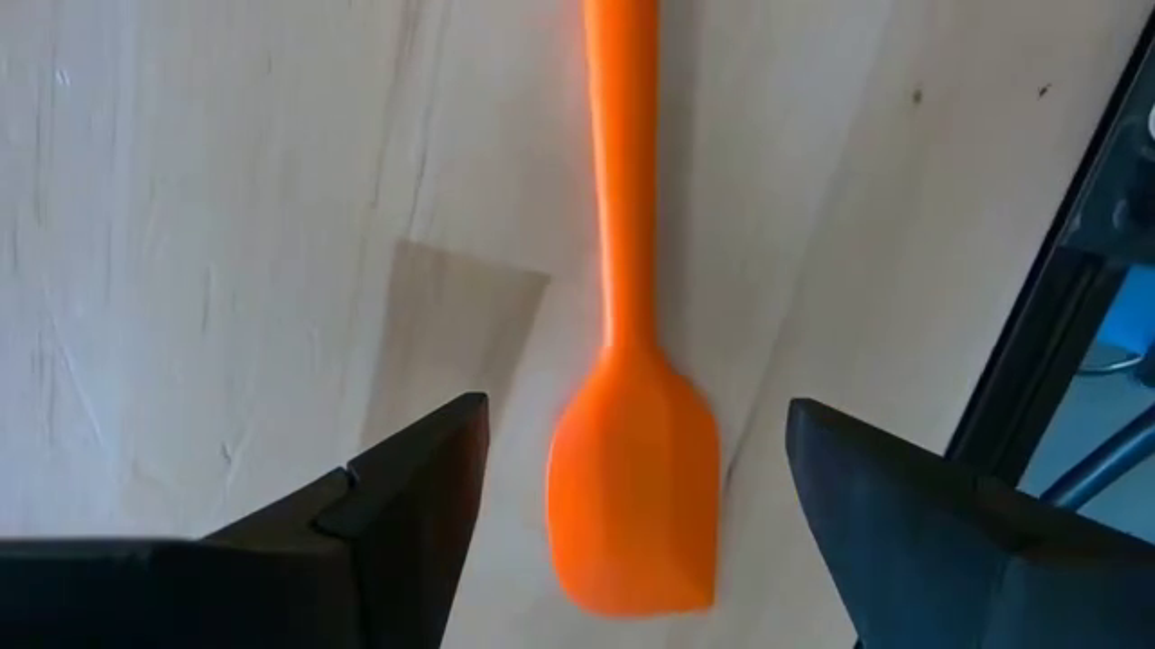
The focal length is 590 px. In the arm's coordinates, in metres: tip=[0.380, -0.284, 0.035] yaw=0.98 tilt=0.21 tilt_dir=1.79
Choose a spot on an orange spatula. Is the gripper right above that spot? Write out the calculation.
Orange spatula: at (628, 473)
Where the gripper would land: (621, 407)
Error right in the picture: about 0.002 m
Error up in the picture: about -0.016 m
Picture right, in the arm's axes = (cos(yaw), sin(yaw)) = (cos(0.98), sin(0.98)) = (0.557, 0.830)
Picture up, in the arm's axes = (-sin(yaw), cos(yaw)) = (-0.830, 0.557)
Move = error right * picture right + error up * picture up = 0.002 * (0.557, 0.830) + (-0.016) * (-0.830, 0.557) = (0.014, -0.007) m
Goal = tip + move = (0.380, -0.284) + (0.014, -0.007) = (0.394, -0.291) m
Distance to move = sqrt(0.014^2 + (-0.007)^2) = 0.016 m
Lined up (within 0.02 m)? 0.016 < 0.02, so yes
